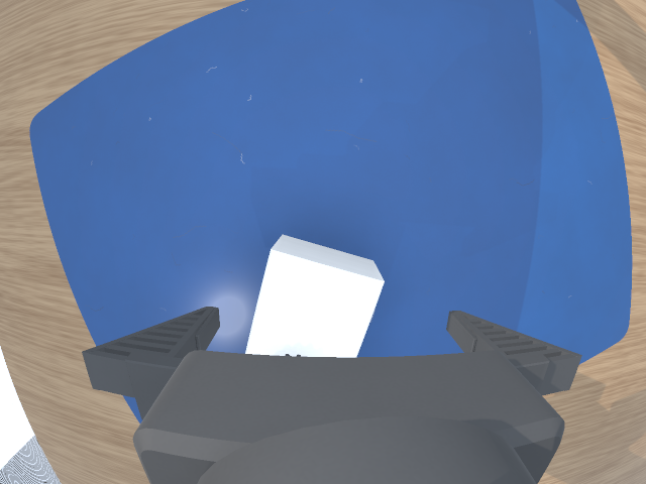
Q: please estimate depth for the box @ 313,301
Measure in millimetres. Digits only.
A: 154
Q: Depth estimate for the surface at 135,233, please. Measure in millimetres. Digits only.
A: 191
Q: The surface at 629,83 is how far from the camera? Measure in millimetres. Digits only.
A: 163
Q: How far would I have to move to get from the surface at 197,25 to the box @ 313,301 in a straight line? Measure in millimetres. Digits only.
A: 176
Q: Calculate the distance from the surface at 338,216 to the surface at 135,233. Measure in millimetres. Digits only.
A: 128
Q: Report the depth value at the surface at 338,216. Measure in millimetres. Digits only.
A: 188
